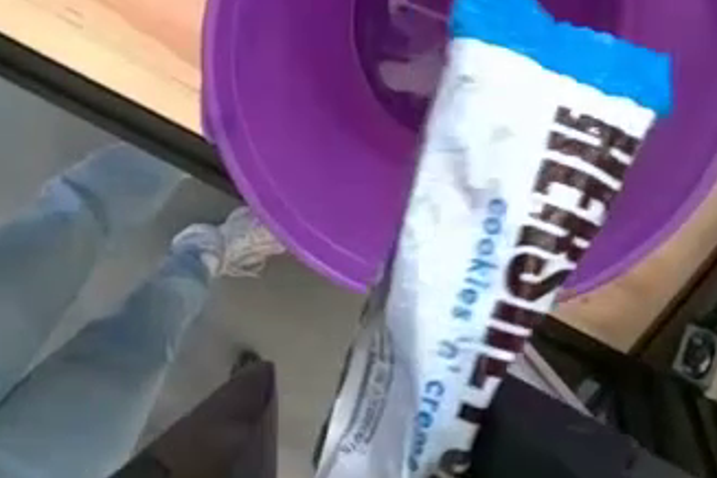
Question: Which way should the camera pan to bring the blue-and-white candy bar at column 494, row 290 to the middle of the frame: left or right?
Answer: right

Question: Which way would you flick the purple cup at column 277, row 134, left or right from the camera's view, to widen its gap to the blue-and-white candy bar at column 494, row 290?
Answer: left

